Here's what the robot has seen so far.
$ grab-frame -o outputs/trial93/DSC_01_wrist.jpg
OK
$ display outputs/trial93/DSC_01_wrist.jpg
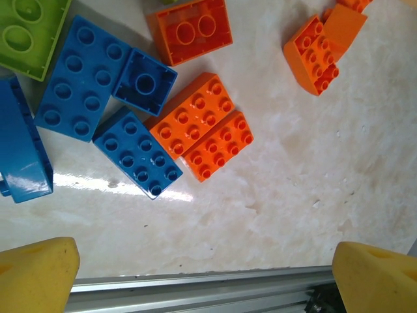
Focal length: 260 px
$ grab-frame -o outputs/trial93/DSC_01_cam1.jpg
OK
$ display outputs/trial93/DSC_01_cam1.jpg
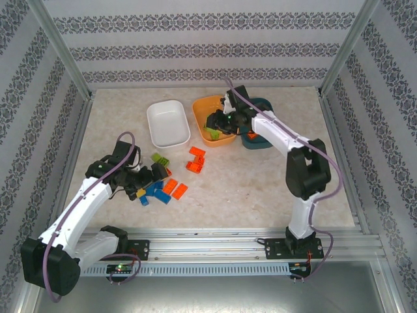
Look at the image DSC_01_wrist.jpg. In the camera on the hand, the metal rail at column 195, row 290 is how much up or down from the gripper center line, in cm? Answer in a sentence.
Jog 19.2cm down.
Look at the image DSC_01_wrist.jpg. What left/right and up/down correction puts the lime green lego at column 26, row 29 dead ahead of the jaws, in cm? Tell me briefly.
Approximately 9.2cm left and 7.4cm up.
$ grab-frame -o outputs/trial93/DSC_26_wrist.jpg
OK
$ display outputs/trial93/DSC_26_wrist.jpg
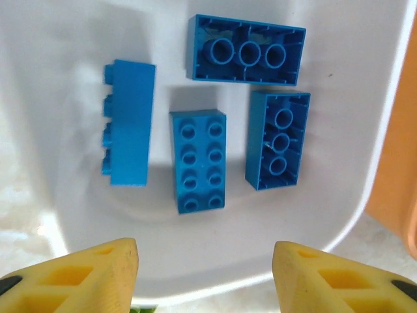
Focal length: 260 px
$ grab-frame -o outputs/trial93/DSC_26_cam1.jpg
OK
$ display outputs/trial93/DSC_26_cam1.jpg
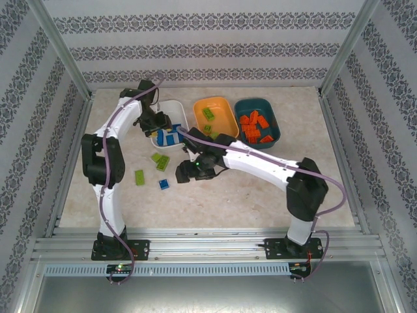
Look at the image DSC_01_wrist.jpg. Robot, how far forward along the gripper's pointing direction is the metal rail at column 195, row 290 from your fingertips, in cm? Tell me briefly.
12.7cm forward.
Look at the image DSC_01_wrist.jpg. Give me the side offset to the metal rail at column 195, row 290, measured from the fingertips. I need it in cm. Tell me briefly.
Looks like 1.1cm left.
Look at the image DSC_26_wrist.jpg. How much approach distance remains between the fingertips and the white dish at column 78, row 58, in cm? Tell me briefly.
7.9cm or so.
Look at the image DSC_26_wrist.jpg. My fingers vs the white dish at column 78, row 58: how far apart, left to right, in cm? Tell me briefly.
For the white dish at column 78, row 58: 7.0cm left.
